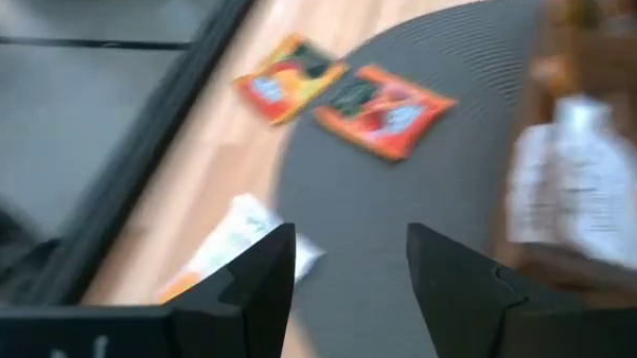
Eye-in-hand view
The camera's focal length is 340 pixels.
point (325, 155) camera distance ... 0.236 m
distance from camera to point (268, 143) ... 0.252 m
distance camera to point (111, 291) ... 0.207 m
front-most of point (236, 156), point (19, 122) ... point (236, 156)
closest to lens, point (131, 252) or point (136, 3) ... point (131, 252)
